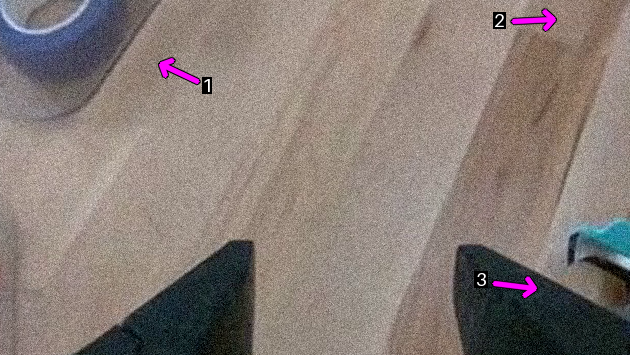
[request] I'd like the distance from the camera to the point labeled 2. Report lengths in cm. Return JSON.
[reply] {"result_cm": 32.5}
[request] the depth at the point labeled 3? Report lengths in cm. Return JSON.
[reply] {"result_cm": 8.8}
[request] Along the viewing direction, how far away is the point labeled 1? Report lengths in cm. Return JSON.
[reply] {"result_cm": 31.7}
